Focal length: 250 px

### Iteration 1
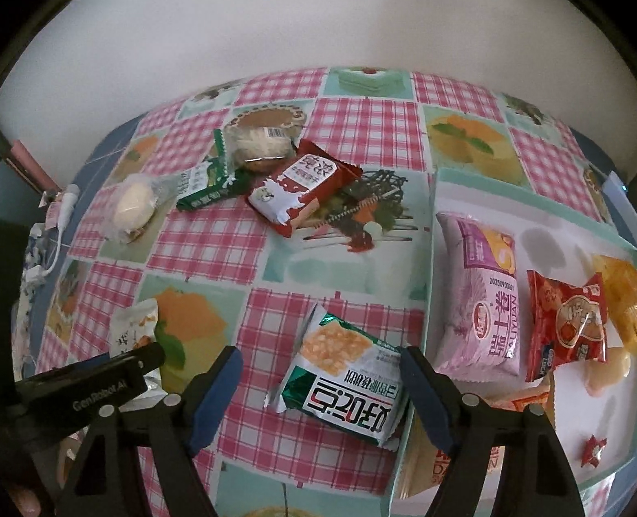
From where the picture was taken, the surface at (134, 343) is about 147 millimetres away.
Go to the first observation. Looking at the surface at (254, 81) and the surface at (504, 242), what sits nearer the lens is the surface at (504, 242).

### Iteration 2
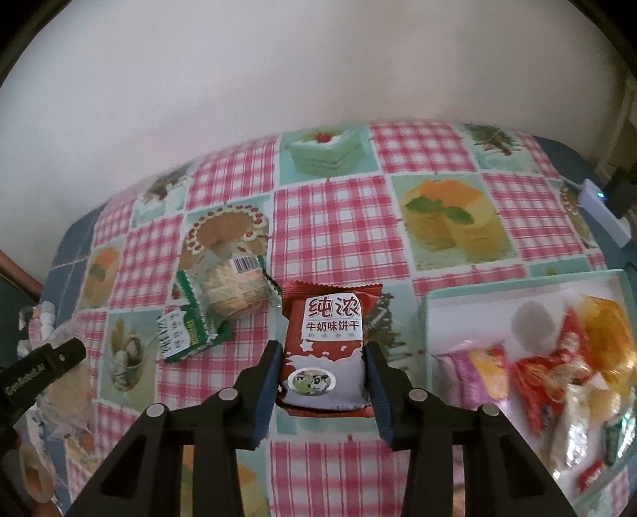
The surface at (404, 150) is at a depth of 271 millimetres.
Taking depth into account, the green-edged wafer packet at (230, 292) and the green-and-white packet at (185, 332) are 56 millimetres apart.
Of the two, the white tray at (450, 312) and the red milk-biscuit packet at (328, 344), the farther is the white tray.

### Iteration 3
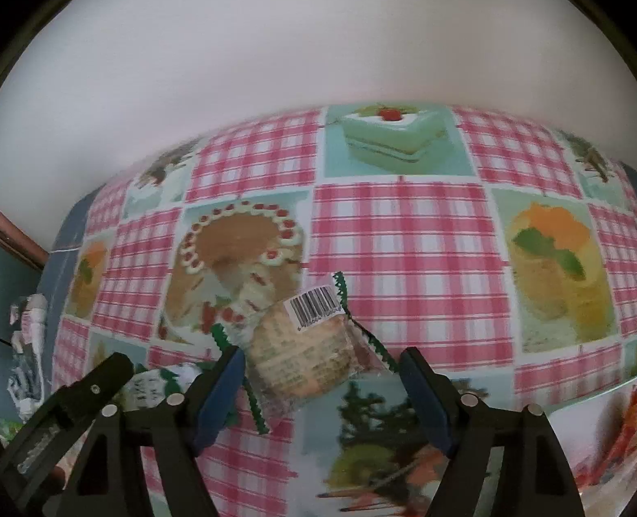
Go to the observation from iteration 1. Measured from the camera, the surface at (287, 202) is 171 millimetres away.
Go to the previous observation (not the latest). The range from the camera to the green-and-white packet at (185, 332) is 184 millimetres.
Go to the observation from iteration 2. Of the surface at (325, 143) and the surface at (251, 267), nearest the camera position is the surface at (251, 267).
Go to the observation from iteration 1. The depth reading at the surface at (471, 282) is 113 millimetres.
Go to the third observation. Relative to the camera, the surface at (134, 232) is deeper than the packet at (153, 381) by 101 millimetres.
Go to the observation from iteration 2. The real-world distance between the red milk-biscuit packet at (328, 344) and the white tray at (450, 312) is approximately 118 millimetres.
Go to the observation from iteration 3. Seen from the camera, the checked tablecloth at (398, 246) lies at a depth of 145 millimetres.
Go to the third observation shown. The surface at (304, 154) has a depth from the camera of 189 millimetres.
